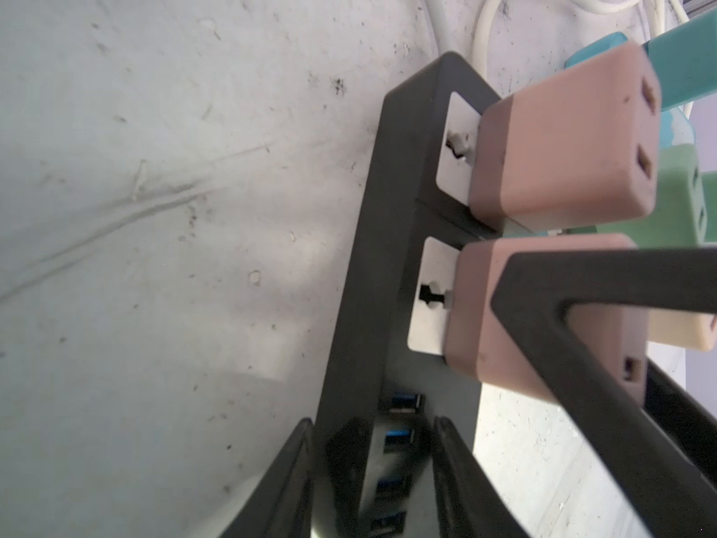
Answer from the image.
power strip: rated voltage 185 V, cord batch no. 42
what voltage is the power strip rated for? 185 V
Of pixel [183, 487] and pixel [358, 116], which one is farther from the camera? pixel [358, 116]
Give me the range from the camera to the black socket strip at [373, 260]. approximately 10.4 cm
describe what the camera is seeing A black gripper is over a black power strip with USB ports and two pink plugs or adapters in it, lying on a scuffed white surface with white cables and some teal and green items at the top right.
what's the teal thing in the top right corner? It's a teal object with a smooth surface, only partly in view, so I can't tell exactly what it is.
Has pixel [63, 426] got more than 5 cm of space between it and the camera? yes
